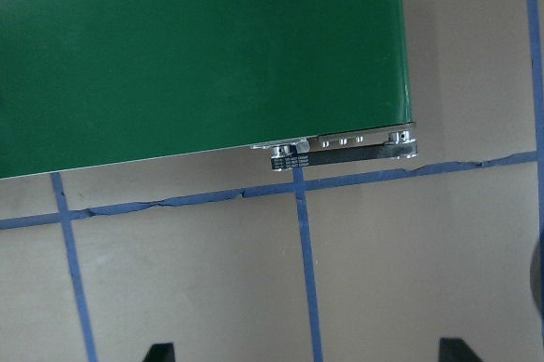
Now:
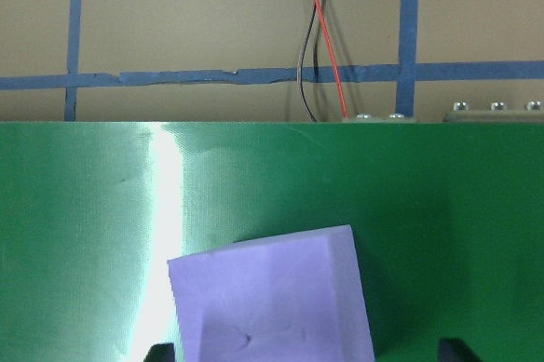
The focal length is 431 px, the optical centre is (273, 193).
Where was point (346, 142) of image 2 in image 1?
out of view
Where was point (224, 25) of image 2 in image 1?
out of view
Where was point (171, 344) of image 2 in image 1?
on the gripper
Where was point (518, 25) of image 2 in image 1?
out of view
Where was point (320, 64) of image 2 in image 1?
out of view
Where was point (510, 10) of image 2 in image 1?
out of view
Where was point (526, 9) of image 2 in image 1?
out of view
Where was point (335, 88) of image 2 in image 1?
out of view
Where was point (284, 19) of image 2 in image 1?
out of view
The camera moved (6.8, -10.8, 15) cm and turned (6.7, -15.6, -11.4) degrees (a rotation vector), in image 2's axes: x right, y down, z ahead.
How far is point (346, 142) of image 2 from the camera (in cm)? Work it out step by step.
Same point in image 1: out of view, so can't triangulate
Depth ≈ 19.2 cm
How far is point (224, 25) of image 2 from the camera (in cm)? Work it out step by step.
Same point in image 1: out of view, so can't triangulate
Depth ≈ 28.4 cm
